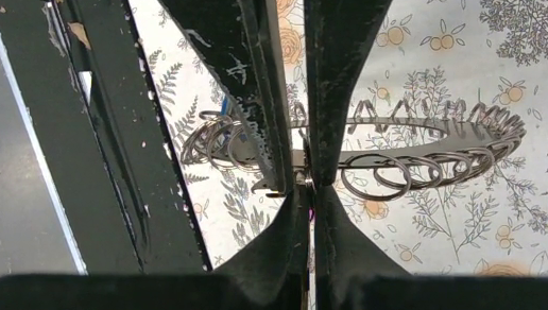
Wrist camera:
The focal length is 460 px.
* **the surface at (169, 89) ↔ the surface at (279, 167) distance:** 28cm
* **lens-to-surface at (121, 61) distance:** 38cm
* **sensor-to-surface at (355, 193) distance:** 36cm
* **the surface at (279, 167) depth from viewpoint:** 12cm
